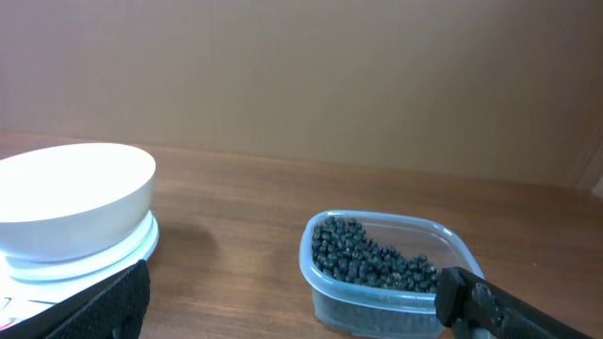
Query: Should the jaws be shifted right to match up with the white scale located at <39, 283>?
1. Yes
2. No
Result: 2. No
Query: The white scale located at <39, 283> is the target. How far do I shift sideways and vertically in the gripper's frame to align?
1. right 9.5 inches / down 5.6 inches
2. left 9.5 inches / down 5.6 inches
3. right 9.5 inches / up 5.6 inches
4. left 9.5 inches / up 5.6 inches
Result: 2. left 9.5 inches / down 5.6 inches
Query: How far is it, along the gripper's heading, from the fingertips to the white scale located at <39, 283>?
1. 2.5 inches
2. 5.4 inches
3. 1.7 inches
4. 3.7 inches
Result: 2. 5.4 inches
